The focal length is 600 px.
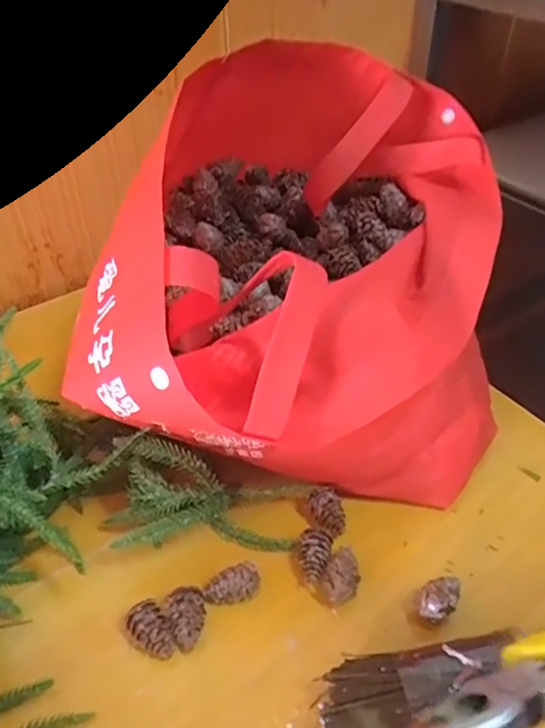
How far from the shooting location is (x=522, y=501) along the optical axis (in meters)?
0.441

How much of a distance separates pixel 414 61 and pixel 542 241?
265 millimetres

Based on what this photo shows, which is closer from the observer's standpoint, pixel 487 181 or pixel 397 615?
pixel 397 615

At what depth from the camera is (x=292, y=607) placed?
1.252ft

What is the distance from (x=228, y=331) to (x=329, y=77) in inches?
10.36

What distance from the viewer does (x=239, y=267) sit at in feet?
1.566

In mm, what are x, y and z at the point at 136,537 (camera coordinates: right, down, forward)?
(-86, 109, 380)

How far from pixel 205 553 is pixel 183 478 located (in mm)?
62

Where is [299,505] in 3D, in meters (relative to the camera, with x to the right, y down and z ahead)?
(0.019, 0.102, 0.436)

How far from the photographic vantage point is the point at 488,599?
38.0 centimetres

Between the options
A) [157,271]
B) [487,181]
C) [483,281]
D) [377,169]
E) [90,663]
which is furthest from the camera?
[377,169]

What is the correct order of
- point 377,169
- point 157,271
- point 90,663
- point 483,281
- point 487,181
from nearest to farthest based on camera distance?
point 157,271 < point 90,663 < point 483,281 < point 487,181 < point 377,169

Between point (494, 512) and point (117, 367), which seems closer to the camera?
point (117, 367)

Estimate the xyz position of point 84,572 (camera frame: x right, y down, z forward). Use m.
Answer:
(-0.124, 0.137, 0.399)

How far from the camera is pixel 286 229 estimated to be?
51.1cm

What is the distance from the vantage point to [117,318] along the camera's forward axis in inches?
13.42

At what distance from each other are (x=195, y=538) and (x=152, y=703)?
108 mm

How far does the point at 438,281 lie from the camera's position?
405mm

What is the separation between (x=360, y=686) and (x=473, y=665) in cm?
6.2

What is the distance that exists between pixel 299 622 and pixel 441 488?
0.448ft

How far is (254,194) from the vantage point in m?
0.523

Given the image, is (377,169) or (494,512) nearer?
(494,512)

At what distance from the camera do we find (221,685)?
13.62 inches
